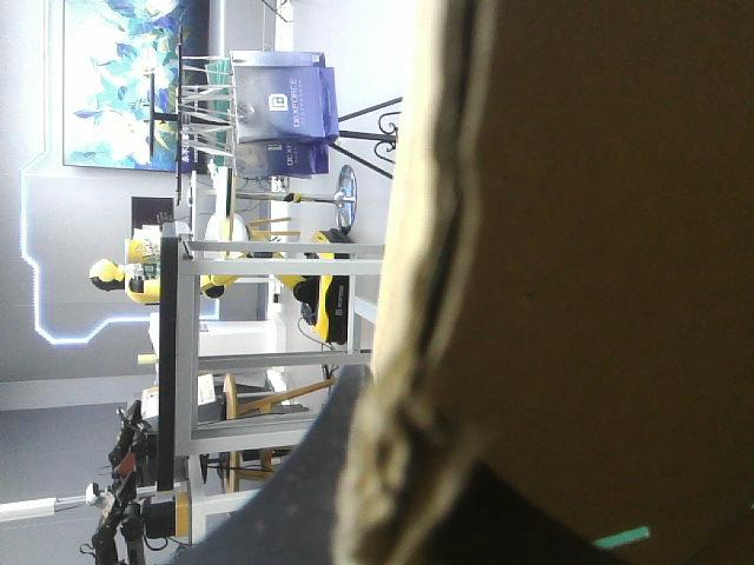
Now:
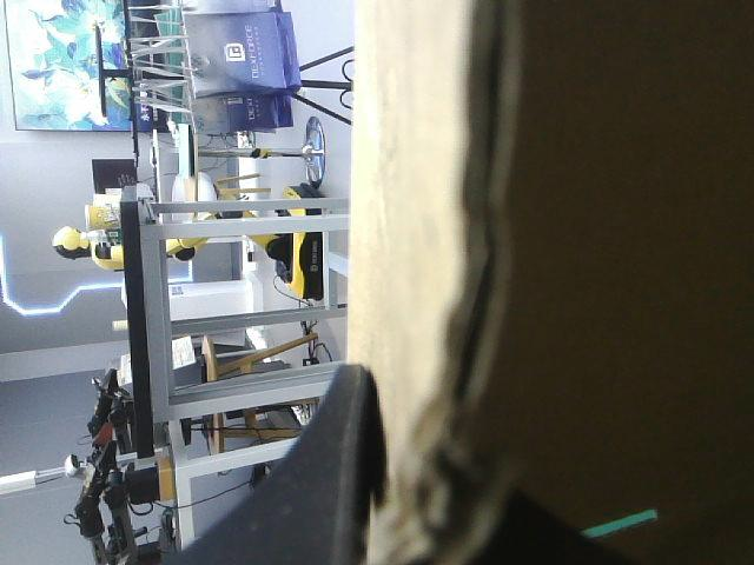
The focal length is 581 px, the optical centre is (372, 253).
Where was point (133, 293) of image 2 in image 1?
[166, 326]
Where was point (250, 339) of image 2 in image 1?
[270, 381]
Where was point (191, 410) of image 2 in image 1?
[211, 446]
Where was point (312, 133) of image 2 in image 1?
[345, 181]
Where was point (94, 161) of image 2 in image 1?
[134, 198]
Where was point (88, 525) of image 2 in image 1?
[104, 556]
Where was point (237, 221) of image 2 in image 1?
[267, 261]
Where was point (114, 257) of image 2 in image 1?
[147, 291]
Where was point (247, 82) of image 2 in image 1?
[288, 131]
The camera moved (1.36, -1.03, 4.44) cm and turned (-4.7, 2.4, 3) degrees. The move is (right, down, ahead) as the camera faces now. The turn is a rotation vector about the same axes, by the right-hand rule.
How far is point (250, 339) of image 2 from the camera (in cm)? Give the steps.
Same point in image 1: (270, 381)
Lens distortion: small
With the camera's turn undone = (270, 381) rotated by (4.7, -2.4, -3) degrees = (252, 338)
Disparity in x = 252 − 250 = 2 px, too small to triangulate
Depth ≈ 633.6 cm
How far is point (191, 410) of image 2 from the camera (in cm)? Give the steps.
Same point in image 1: (211, 446)
Lens distortion: small
With the camera's turn undone = (211, 446) rotated by (4.7, -2.4, -3) degrees = (198, 405)
Disparity in x = 198 − 191 = 7 px, too small to triangulate
Depth ≈ 213.4 cm
